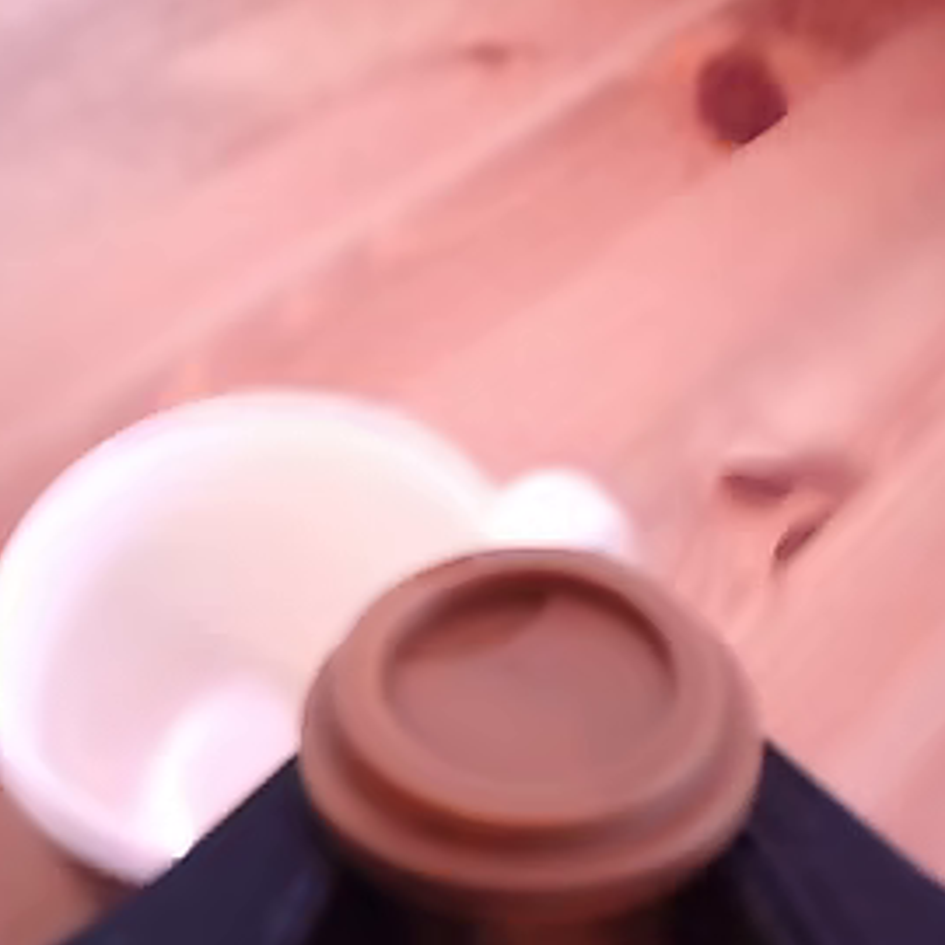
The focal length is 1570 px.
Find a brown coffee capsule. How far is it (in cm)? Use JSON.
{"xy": [533, 740], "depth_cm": 10.1}
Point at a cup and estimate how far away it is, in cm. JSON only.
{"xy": [176, 589], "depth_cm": 27.4}
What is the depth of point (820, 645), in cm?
32.4
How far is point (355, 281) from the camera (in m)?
0.390
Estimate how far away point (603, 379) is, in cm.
37.1
